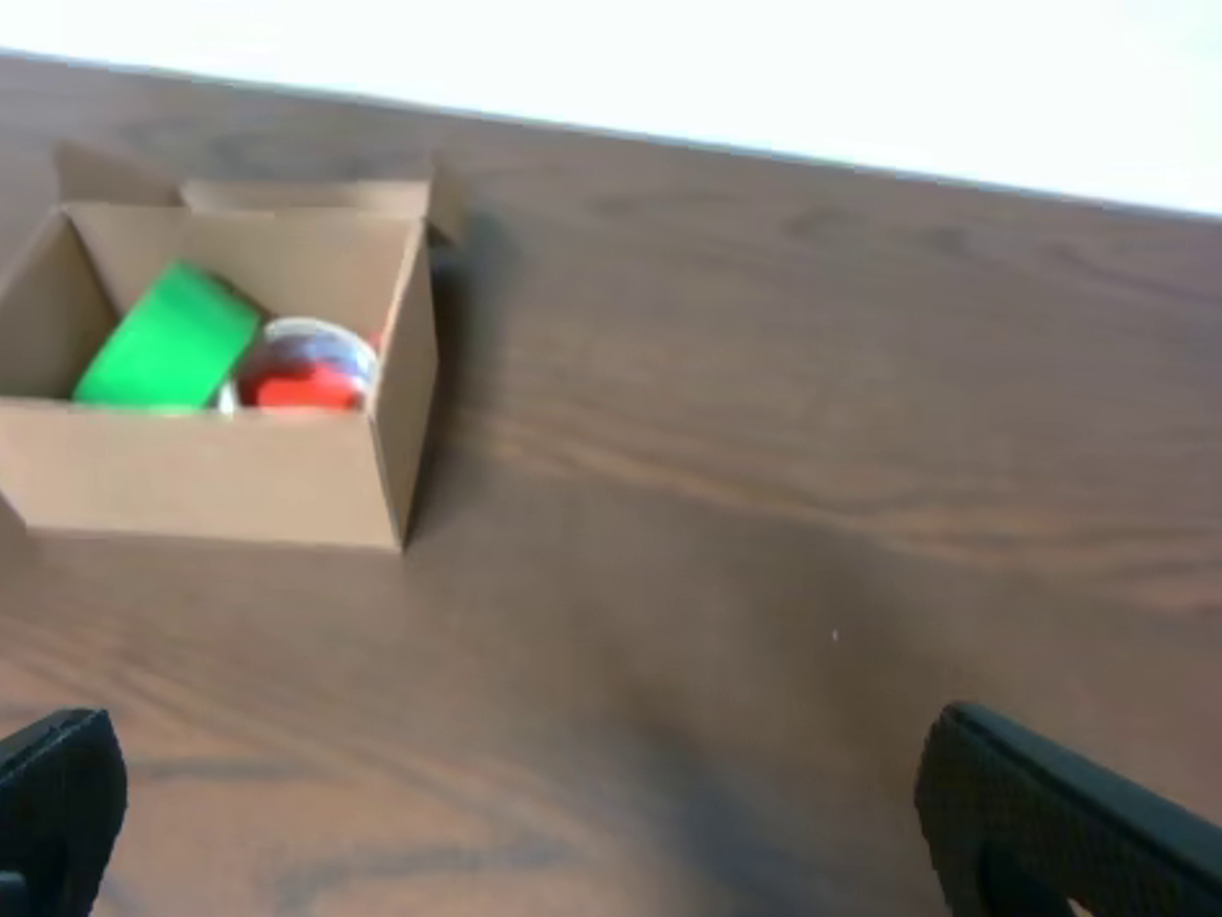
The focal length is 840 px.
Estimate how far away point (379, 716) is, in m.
0.358
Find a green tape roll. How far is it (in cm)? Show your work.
Pixel: (174, 348)
Opposite edges: (122, 323), (217, 392)
Apparent size = √((217 - 122)² + (392 - 323)²) = 117 px
True size ≈ 5.5 cm
Depth = focal length × true size / apparent size = 840 × 5.5 / 117 = 39.5 cm
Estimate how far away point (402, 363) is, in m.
0.391
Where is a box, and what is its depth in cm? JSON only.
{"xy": [255, 475], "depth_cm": 36.2}
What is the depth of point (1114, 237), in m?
0.568
